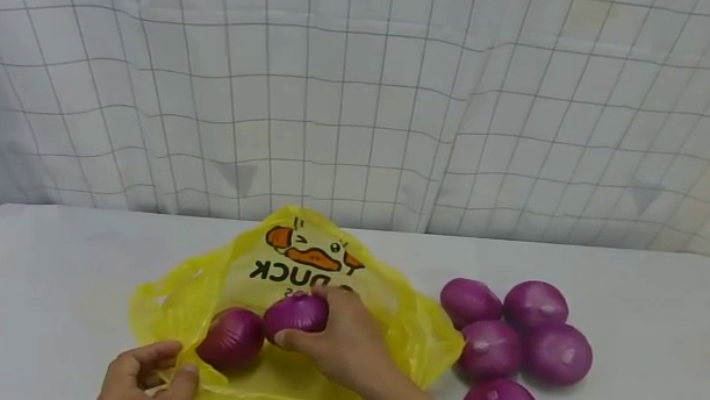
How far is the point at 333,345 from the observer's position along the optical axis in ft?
1.524

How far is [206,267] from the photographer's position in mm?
531

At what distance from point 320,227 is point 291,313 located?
0.114 m

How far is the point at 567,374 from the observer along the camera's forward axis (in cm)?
56.7

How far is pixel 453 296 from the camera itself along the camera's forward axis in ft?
2.093

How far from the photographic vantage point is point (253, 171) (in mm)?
757

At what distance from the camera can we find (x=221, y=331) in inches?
21.53

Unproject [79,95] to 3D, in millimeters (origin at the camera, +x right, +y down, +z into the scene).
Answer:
(-323, -135, 675)

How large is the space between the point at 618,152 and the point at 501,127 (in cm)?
17.2

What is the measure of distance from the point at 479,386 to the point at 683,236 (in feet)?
1.541

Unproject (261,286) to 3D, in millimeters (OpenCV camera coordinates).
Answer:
(-111, 114, 660)

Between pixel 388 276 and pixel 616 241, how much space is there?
1.559 ft

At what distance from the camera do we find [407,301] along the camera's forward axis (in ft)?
1.767

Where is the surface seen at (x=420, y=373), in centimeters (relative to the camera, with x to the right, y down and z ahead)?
(6.0, 17.6, 49.8)

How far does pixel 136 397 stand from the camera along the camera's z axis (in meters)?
0.397

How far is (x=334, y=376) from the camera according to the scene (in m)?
0.452

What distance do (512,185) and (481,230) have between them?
0.092 m

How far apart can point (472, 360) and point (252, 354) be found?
0.229 metres
